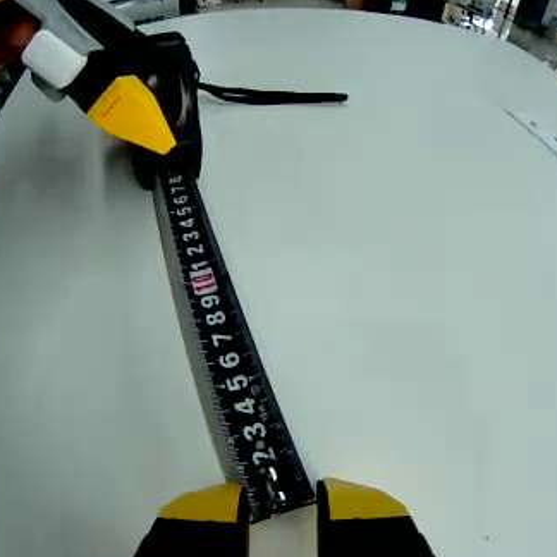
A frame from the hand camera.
The tape measure measures 2.7 centimeters across.
Looking through the camera, the tape measure is about 12.7 centimeters away.
